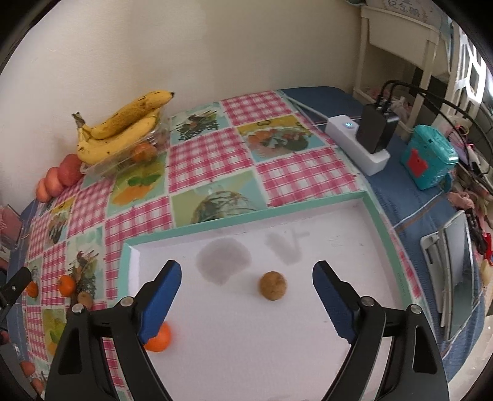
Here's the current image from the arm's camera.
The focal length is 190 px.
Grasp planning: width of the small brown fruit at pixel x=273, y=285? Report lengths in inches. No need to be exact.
1 in
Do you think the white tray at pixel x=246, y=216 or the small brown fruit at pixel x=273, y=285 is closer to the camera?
the small brown fruit
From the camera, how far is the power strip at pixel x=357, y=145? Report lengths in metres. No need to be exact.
0.23 m
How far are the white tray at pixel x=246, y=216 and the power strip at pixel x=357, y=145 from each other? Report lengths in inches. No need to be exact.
8 in
